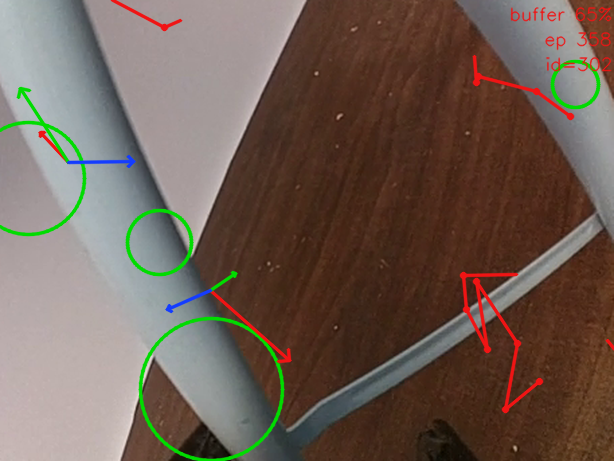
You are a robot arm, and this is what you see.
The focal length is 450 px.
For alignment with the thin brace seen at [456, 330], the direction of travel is right.
